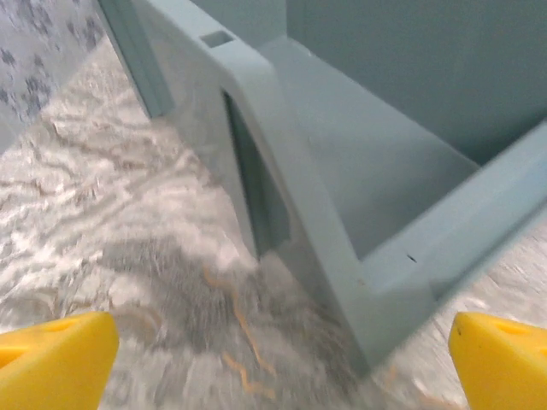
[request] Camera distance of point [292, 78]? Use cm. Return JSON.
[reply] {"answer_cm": 26.3}
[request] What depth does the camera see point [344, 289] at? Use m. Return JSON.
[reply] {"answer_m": 0.096}
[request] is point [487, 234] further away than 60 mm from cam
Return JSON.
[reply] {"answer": true}
